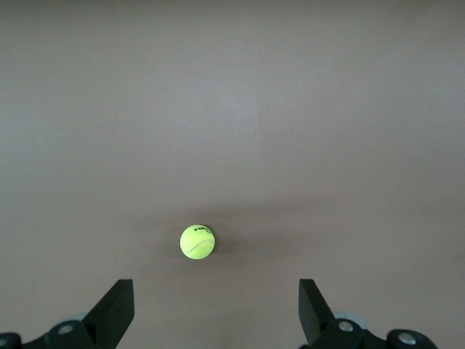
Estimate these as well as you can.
[request] Would a ruler show the tennis ball as wider than 3 centimetres? Yes or no?
[reply] Yes
[request] I'd like the distance from the camera to the tennis ball. Give it in centimeters.
[reply] Approx. 54.5 centimetres
